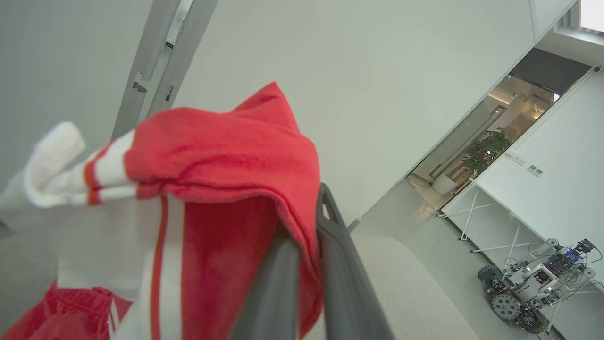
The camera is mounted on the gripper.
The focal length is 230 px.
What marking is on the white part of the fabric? Red stripes
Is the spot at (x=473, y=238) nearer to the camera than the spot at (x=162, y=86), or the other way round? spot at (x=162, y=86)
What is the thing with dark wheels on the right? It looks like a small wheeled robot.
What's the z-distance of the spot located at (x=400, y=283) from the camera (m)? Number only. 0.66
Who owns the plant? I can't tell from the photo who owns the plant.
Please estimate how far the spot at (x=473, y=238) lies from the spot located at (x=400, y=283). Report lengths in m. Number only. 3.32
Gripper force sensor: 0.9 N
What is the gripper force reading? The gripper force reading is 0.9 N.
